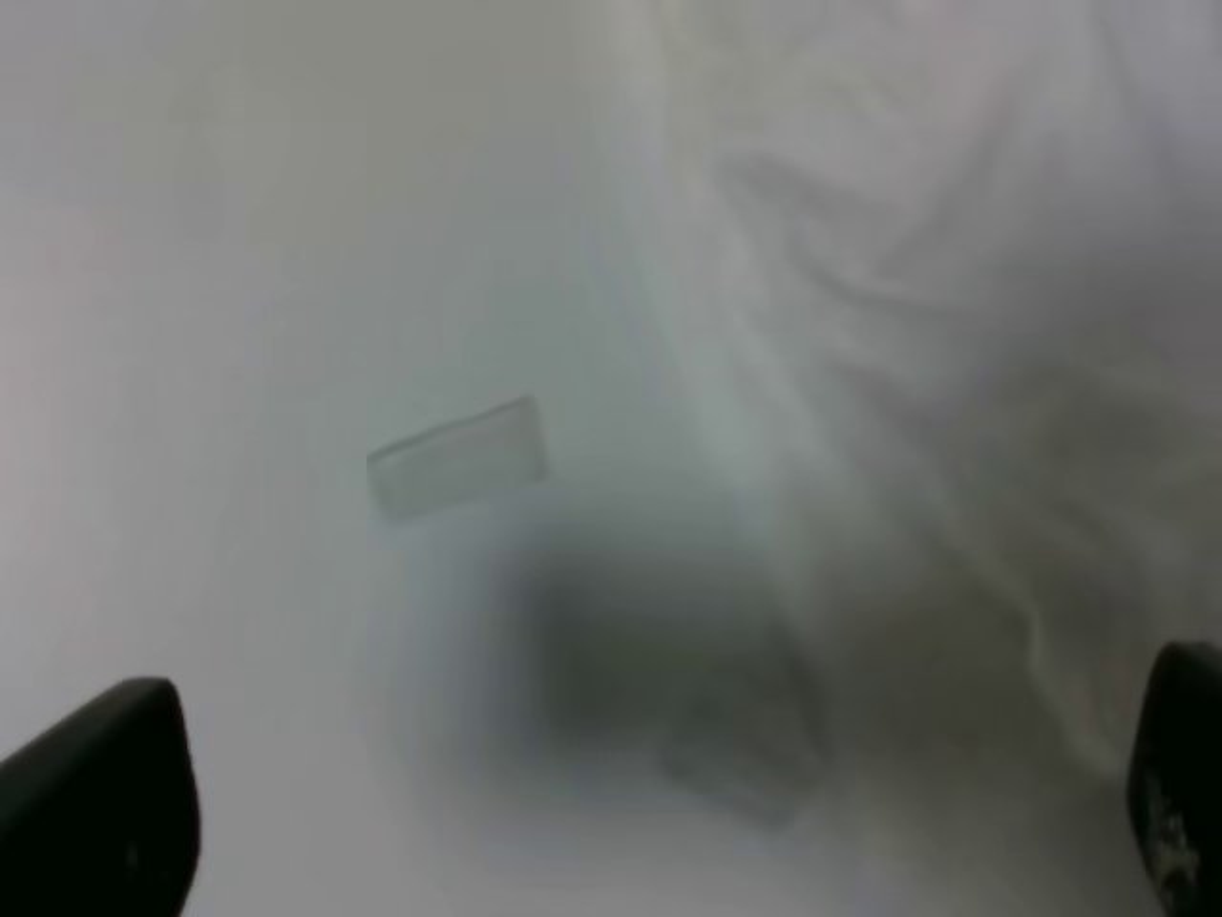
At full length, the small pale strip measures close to 32 mm.
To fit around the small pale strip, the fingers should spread 15 mm.
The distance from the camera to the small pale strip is 210 mm.
